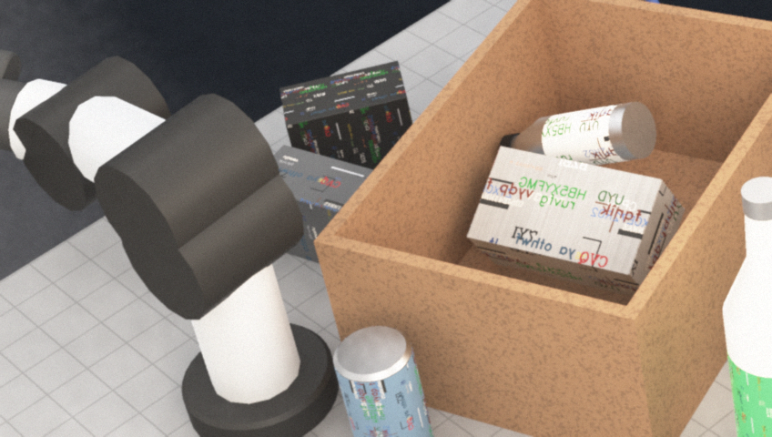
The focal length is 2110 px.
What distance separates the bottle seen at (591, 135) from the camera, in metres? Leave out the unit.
1.90
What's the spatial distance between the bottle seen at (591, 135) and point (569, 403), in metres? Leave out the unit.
0.28
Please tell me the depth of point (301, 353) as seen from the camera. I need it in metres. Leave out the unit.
1.88
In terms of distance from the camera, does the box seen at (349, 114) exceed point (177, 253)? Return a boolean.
true
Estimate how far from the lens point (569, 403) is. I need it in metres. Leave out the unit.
1.74
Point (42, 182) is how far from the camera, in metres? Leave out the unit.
2.02
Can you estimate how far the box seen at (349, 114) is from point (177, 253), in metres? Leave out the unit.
0.41
